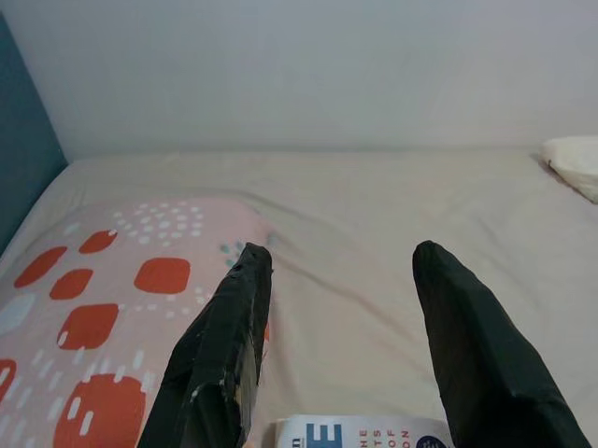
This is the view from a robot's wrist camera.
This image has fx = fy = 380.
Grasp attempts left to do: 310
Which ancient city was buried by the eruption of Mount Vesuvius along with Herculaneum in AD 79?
Pompeii
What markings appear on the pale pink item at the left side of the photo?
It is decorated with rounded red patches and small white marks.
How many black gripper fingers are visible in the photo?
Two black gripper fingers are visible.
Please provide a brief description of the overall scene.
A pale cream cloth surface extends back to a plain, light-coloured wall. A pale pink item with red patches lies at the left, and part of a white item is visible at the right edge. Black gripper fingers reach in from the bottom, with a partly visible white object bearing blue and dark markings between them.
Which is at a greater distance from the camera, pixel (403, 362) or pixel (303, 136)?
pixel (303, 136)
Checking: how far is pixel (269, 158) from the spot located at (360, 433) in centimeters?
63.7 cm
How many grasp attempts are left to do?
There are 310 grasp attempts left to do.
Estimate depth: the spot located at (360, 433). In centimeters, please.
42.0 cm
